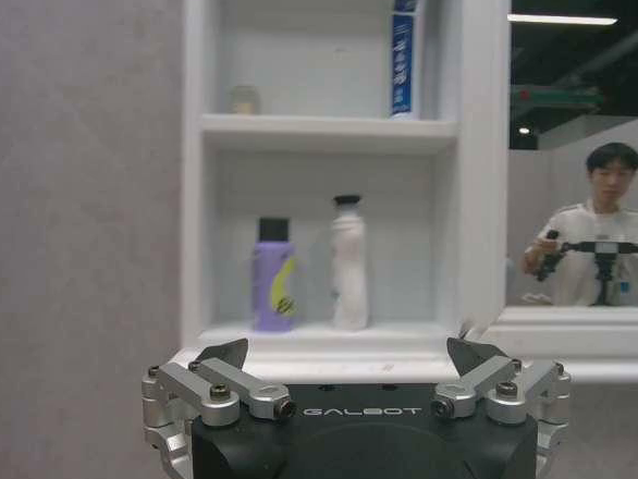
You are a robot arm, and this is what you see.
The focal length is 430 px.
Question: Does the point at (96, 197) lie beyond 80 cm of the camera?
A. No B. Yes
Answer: A

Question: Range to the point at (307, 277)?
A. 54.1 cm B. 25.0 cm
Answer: A

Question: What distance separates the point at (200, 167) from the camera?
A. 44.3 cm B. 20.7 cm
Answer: A

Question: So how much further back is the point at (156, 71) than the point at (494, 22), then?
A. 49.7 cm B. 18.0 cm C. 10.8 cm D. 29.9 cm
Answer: C

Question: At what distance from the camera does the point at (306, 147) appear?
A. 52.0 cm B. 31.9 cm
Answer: A

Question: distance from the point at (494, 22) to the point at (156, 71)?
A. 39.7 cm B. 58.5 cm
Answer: A

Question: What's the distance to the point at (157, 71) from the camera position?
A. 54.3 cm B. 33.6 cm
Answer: A

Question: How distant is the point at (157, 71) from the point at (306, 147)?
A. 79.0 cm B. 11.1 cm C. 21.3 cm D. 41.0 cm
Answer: C

